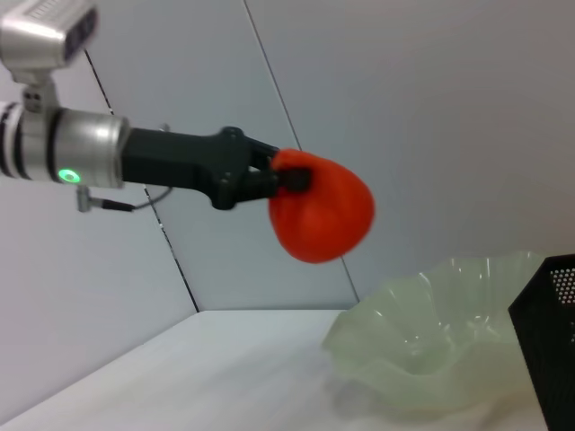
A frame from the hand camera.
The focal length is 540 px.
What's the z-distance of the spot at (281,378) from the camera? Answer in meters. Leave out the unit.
0.578
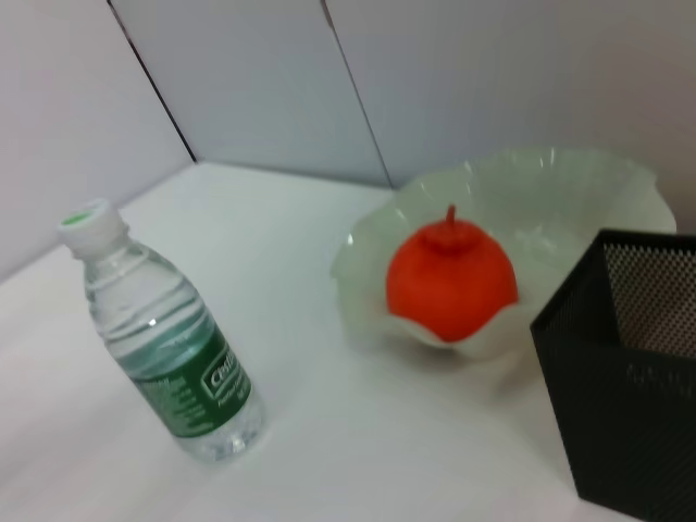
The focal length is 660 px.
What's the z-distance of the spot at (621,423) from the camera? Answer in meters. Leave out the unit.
0.264
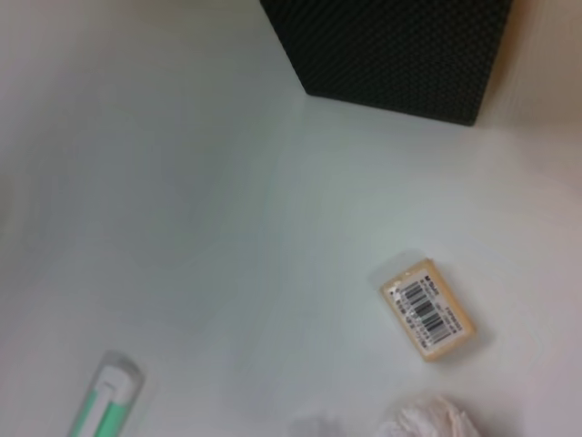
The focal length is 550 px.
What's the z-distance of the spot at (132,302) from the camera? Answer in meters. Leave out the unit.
0.238
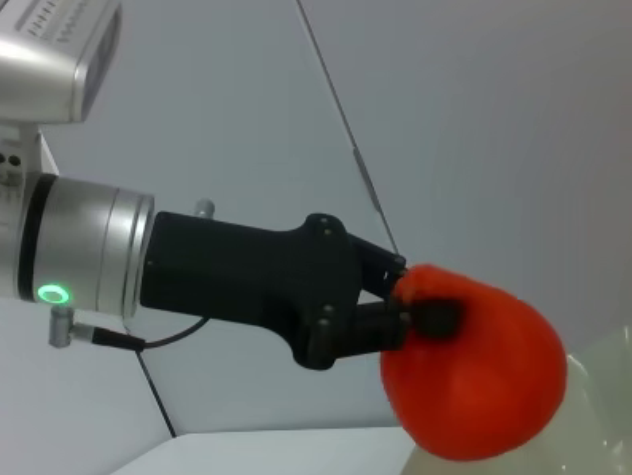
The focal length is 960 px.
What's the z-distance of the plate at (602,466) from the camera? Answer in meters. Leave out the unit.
0.522
